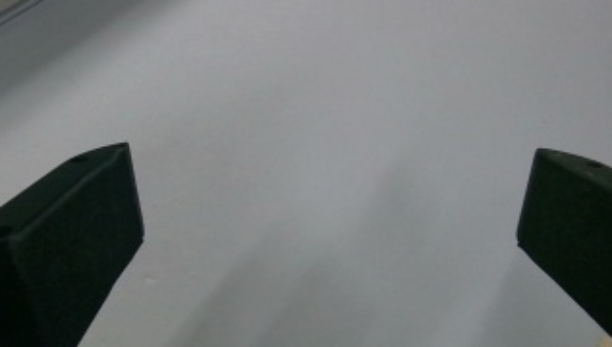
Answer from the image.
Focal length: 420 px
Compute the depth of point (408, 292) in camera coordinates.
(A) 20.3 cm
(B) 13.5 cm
(B) 13.5 cm
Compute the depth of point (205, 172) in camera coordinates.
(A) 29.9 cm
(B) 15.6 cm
(B) 15.6 cm
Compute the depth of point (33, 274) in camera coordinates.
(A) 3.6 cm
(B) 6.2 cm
(B) 6.2 cm
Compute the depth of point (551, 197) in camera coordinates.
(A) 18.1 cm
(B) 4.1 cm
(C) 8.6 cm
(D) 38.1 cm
(C) 8.6 cm
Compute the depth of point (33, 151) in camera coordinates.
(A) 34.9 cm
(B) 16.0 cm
(B) 16.0 cm
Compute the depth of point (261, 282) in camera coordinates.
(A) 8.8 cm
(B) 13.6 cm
(B) 13.6 cm
